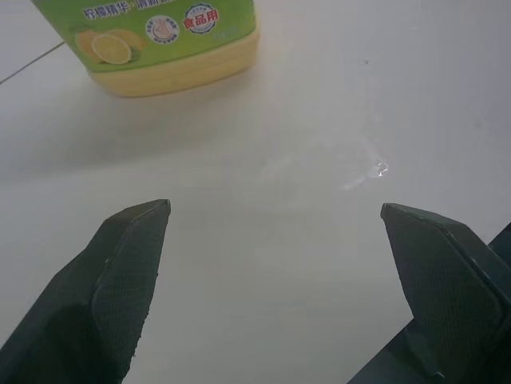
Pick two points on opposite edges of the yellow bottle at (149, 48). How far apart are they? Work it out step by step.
True size ≈ 13.9 cm
Opposite edges: (70, 48), (256, 48)
Size in the image = 256 - 70 = 186 px
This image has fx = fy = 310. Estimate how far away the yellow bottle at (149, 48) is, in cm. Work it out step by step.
Depth = focal length · true size / size in the image = 310 · 13.9 / 186 = 23.2 cm
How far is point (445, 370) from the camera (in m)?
0.067
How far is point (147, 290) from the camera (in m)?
0.079
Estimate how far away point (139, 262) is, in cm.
7.4
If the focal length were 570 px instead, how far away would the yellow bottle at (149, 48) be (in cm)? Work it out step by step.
Depth = focal length · true size / size in the image = 570 · 13.9 / 186 = 42.6 cm
